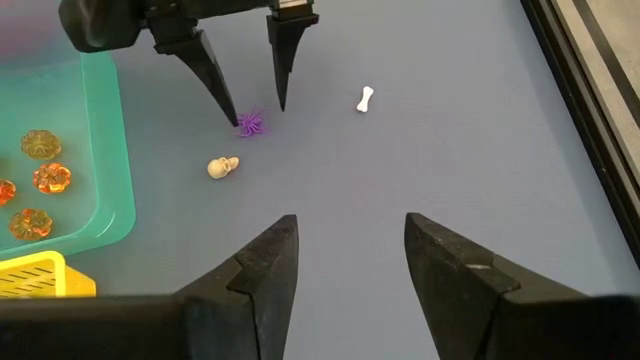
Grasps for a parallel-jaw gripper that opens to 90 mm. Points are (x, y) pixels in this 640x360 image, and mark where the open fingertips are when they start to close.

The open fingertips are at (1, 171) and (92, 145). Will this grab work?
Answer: No

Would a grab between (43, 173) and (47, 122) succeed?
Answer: No

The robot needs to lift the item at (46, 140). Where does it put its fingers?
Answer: [[24, 169], [65, 125]]

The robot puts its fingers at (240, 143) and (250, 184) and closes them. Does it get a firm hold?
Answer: No

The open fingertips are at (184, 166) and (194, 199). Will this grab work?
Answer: No

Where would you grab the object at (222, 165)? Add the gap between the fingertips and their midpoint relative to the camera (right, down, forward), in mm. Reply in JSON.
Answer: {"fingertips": [[217, 151], [233, 187]], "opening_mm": 35, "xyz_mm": [-76, -10, 266]}

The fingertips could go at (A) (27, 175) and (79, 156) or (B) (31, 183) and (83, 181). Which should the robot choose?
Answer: B

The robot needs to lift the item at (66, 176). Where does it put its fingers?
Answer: [[28, 179], [86, 182]]

